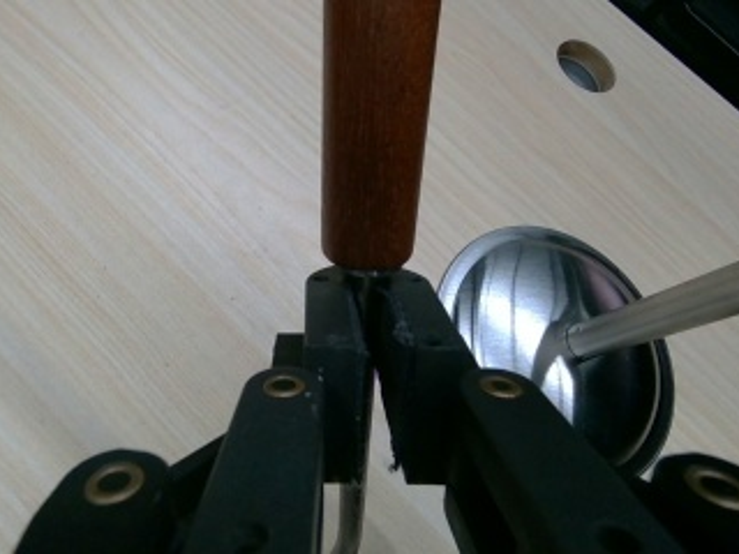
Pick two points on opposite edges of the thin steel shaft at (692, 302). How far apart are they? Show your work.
True size ≈ 1.8 cm
Edge pixels: (684, 281), (701, 325)
Size in the image = √((701 - 684)² + (325 - 281)²) = 47 px
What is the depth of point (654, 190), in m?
0.341
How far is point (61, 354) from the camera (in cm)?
21.7
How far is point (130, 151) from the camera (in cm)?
25.9
